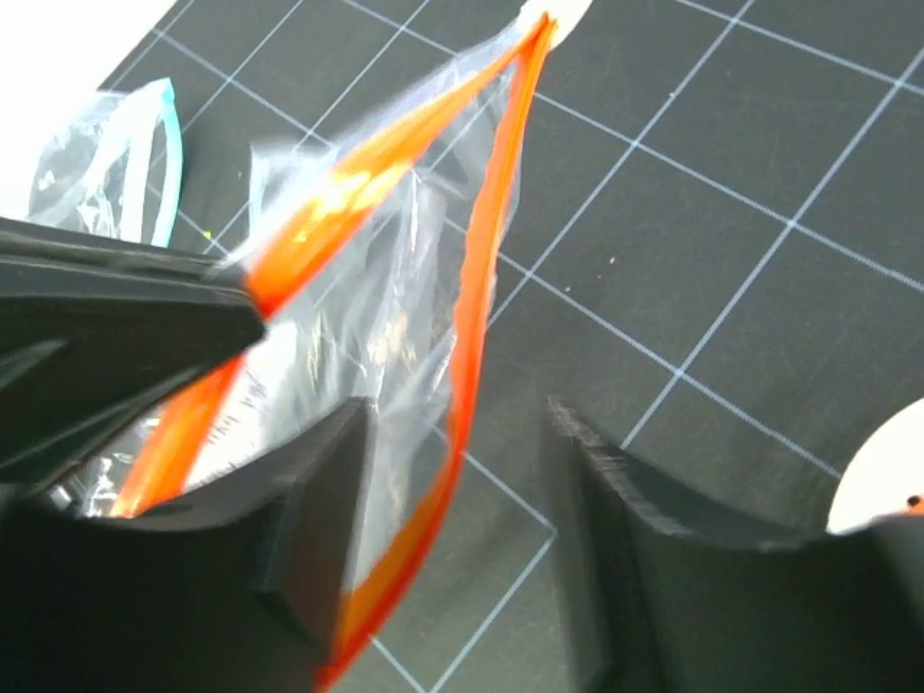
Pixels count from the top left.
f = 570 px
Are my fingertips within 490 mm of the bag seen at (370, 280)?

Yep

